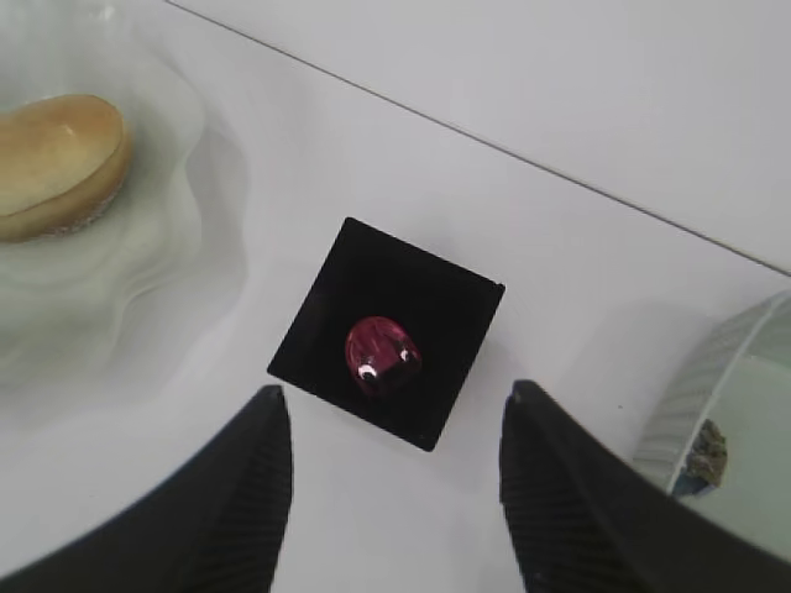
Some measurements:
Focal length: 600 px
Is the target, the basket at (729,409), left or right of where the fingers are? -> right
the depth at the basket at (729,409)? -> about 33.3cm
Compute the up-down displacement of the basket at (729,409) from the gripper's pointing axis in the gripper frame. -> down: 13.2cm
